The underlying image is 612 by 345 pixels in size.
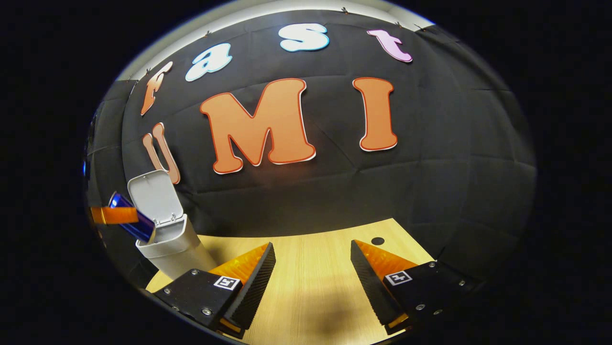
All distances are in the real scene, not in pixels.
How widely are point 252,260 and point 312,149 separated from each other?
467mm

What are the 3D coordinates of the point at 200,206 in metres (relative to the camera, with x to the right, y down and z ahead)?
(-0.489, 0.158, 0.589)

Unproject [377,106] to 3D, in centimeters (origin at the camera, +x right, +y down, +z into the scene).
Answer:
(26.5, -29.4, 48.3)

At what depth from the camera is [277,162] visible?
53.5 cm

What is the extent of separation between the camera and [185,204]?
1.906 ft

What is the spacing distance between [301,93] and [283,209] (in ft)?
1.631

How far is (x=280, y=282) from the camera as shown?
41.4 cm

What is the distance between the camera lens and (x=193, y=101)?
40.8 cm

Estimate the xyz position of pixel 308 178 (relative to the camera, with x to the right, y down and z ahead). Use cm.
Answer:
(0.8, 1.0, 57.1)

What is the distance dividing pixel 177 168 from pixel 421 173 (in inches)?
44.11

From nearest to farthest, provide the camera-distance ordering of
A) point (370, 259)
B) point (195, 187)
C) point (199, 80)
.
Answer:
point (370, 259), point (199, 80), point (195, 187)

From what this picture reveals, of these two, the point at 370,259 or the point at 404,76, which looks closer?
the point at 370,259

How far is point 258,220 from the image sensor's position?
2.060 feet

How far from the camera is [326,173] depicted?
569mm

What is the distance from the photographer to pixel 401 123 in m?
0.512

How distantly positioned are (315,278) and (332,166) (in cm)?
45.8

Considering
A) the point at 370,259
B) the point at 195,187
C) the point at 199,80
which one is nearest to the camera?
the point at 370,259

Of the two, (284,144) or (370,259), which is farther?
(284,144)

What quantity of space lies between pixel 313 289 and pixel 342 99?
0.726 meters

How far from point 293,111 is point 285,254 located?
0.616 metres

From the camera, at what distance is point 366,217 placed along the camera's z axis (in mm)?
667

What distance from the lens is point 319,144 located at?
52.8 cm
